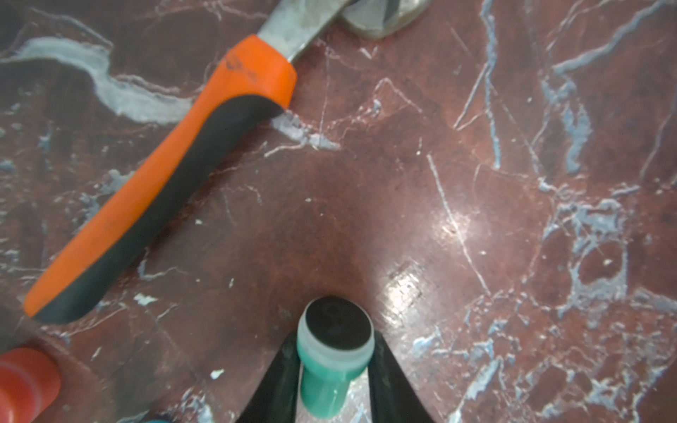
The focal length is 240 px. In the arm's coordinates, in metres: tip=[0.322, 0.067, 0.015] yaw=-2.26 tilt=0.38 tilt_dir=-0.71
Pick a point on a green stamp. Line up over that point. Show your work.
Green stamp: at (331, 351)
Spot straight below the gripper: (334, 343)
Error right in the image ≈ -0.001 m
Error up in the image ≈ 0.011 m (measured parallel to the ground, though from here the point appears below the landing spot)
Image right, in the arm's axes = (cos(yaw), sin(yaw)) = (cos(-2.26), sin(-2.26)) = (-0.636, -0.772)
Image up, in the arm's axes = (-sin(yaw), cos(yaw)) = (0.772, -0.636)
Move = error right · image right + error up · image up = -0.001 · (-0.636, -0.772) + 0.011 · (0.772, -0.636) = (0.009, -0.006) m
Goal = tip + move = (0.322, 0.067) + (0.009, -0.006) = (0.331, 0.061) m
Distance to move = √(0.009² + (-0.006)²) = 0.011 m
Lined up already (within 0.02 m)? 0.011 < 0.02, so yes
